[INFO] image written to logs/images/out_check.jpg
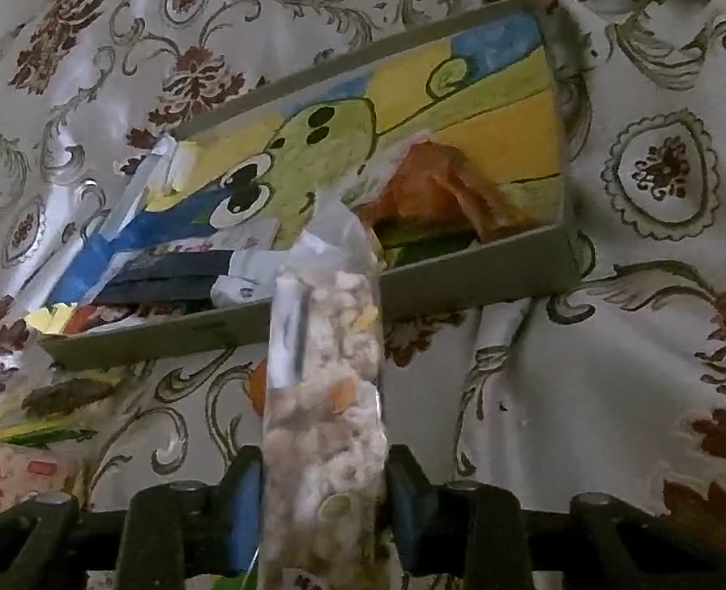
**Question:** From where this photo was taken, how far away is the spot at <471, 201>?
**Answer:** 10.7 inches

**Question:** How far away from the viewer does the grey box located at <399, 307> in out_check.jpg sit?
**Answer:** 10.7 inches

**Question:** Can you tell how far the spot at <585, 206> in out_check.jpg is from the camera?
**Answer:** 11.2 inches

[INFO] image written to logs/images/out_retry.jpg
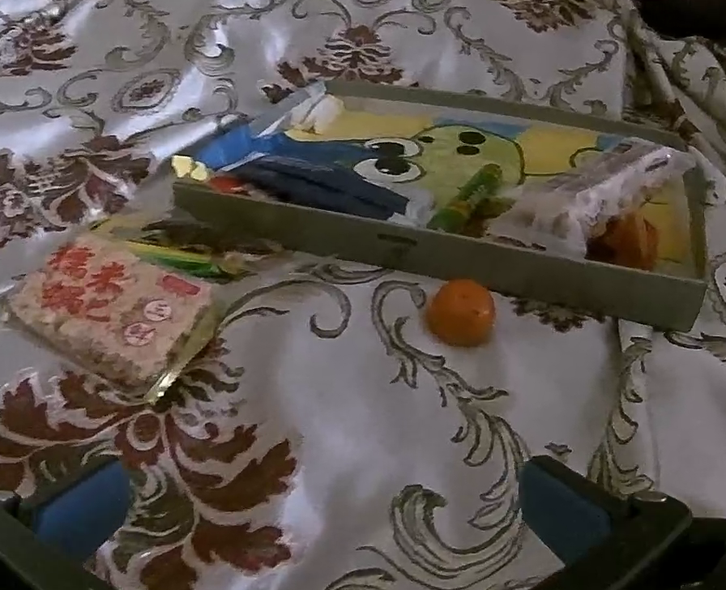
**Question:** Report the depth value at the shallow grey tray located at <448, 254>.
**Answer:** 13.9 inches

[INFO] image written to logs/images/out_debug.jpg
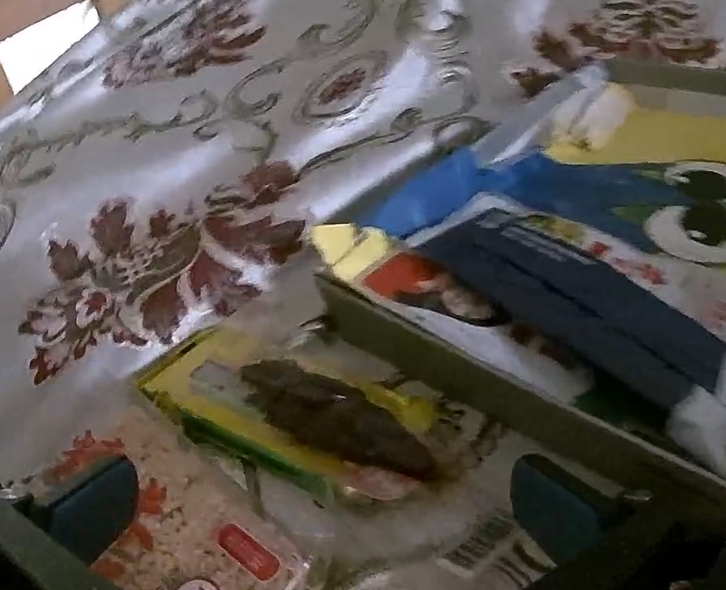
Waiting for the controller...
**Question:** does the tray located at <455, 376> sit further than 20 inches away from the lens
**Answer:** no

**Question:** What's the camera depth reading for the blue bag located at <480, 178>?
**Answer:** 12.0 inches

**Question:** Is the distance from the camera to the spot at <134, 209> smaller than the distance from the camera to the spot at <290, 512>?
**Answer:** no

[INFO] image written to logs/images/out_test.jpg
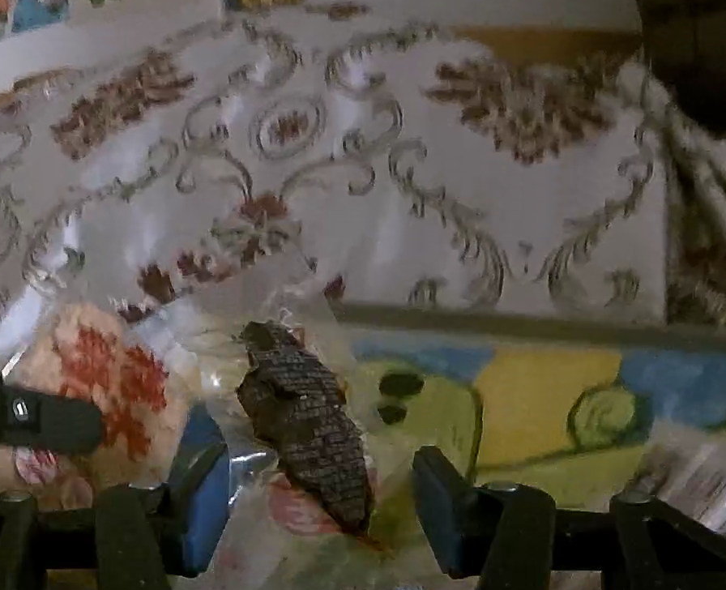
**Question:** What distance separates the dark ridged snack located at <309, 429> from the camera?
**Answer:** 5.8 inches

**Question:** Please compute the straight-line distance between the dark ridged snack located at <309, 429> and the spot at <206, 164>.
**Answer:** 15.4 inches

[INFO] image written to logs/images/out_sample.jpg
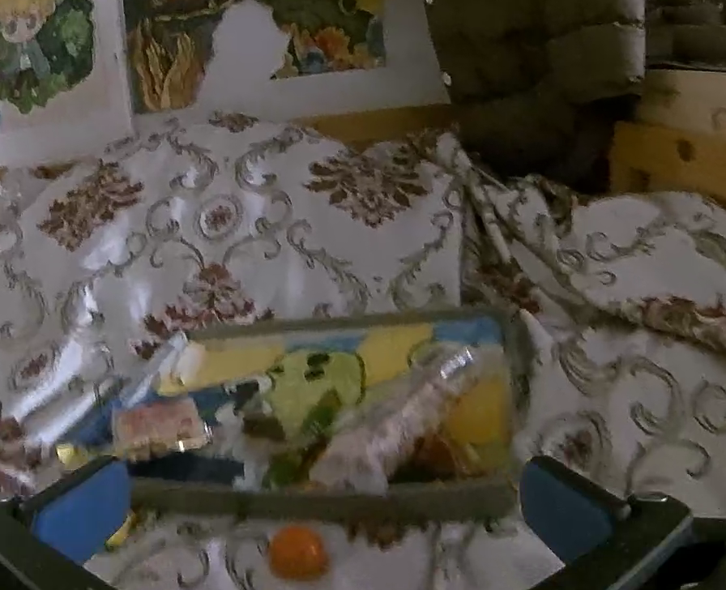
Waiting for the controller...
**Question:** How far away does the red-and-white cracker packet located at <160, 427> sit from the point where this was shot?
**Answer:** 18.3 inches

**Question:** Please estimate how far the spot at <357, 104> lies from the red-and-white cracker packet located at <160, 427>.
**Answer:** 36.8 inches

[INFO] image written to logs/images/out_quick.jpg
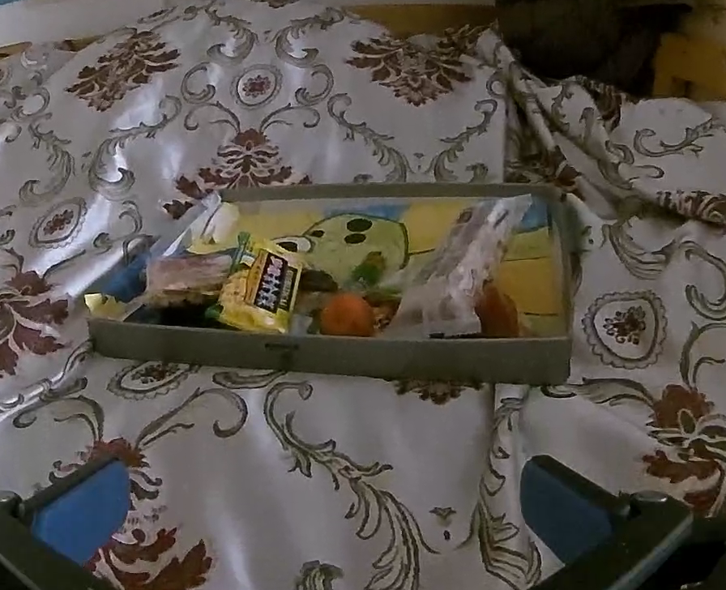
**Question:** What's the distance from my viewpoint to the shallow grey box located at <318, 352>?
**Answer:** 15.5 inches

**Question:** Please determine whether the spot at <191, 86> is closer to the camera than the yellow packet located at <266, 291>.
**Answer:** no

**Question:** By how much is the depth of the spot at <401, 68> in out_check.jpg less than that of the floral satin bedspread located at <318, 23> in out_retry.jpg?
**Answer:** 7.8 inches

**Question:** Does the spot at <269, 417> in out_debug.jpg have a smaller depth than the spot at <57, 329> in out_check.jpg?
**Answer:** yes

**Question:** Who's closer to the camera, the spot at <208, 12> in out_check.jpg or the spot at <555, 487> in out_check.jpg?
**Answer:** the spot at <555, 487> in out_check.jpg

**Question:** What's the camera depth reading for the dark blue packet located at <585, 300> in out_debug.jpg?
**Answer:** 8.0 inches

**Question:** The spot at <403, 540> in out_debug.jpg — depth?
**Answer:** 6.7 inches

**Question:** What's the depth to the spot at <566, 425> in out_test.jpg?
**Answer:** 10.7 inches

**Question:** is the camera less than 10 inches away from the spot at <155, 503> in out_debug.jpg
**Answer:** yes

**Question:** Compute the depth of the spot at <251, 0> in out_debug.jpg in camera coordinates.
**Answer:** 20.4 inches

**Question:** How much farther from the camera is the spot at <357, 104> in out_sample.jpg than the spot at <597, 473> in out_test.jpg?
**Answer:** 39.2 inches

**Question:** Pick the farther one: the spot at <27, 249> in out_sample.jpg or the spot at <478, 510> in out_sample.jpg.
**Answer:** the spot at <27, 249> in out_sample.jpg

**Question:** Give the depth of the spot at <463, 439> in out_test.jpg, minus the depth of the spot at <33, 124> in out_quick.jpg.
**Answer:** -16.4 inches

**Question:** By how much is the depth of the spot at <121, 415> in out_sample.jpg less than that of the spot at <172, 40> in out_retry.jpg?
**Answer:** 4.3 inches

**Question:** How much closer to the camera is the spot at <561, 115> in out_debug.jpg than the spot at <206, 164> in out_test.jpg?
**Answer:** 6.0 inches

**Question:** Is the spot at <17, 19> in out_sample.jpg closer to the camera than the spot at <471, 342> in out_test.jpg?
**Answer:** no

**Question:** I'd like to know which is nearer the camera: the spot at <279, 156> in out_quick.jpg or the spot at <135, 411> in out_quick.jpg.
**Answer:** the spot at <135, 411> in out_quick.jpg

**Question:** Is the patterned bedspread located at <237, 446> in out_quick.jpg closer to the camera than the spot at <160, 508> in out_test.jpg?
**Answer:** no

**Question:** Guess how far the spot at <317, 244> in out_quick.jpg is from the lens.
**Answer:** 22.7 inches

